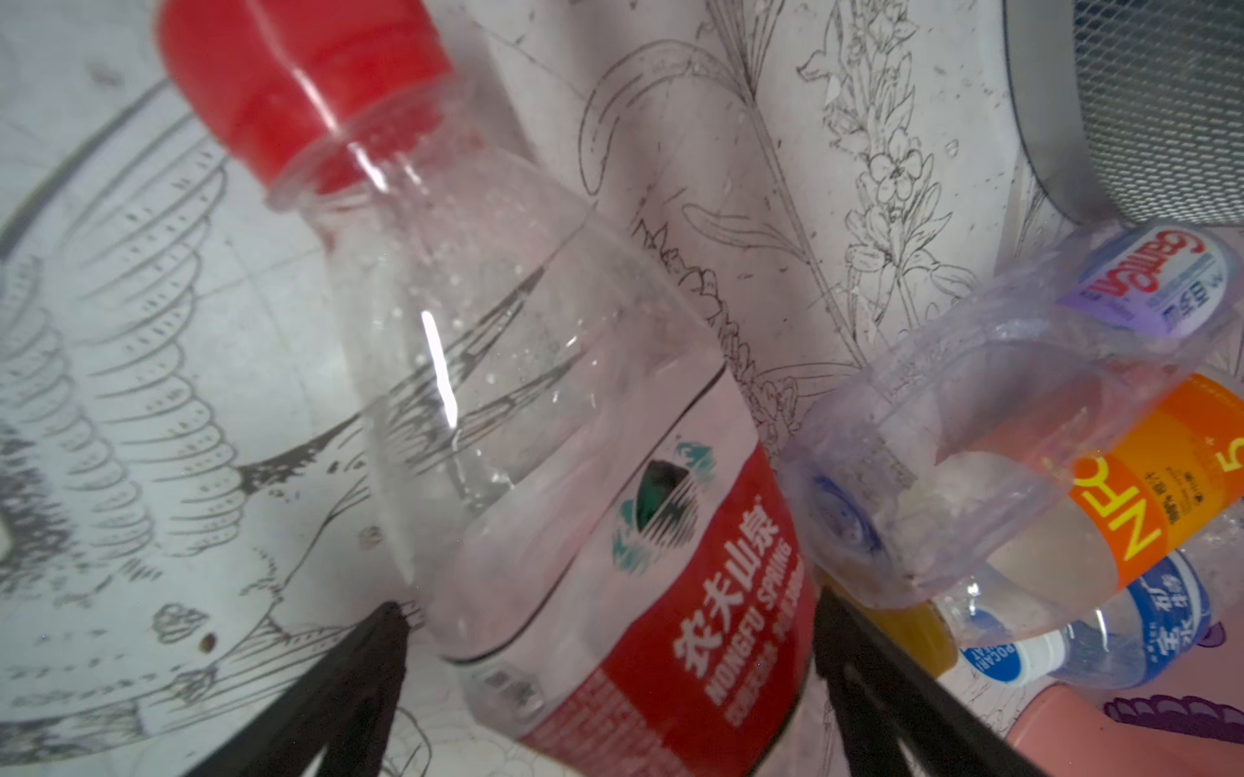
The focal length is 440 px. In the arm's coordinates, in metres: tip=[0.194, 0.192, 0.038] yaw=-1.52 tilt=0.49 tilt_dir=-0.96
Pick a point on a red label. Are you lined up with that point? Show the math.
Red label: pixel (672, 605)
Spot straight below the gripper: (613, 630)
Error right in the picture: about 0.005 m
Error up in the picture: about 0.015 m
Picture right, in the arm's axes = (cos(yaw), sin(yaw)) = (cos(-1.52), sin(-1.52)) = (0.051, -0.999)
Picture up, in the arm's axes = (-sin(yaw), cos(yaw)) = (0.999, 0.051)
Move = error right * picture right + error up * picture up = 0.005 * (0.051, -0.999) + 0.015 * (0.999, 0.051) = (0.015, -0.004) m
Goal = tip + move = (0.194, 0.192) + (0.015, -0.004) = (0.209, 0.188) m
Length of the move = sqrt(0.015^2 + (-0.004)^2) = 0.016 m
Lined up (within 0.02 m)? 0.016 < 0.02, so yes
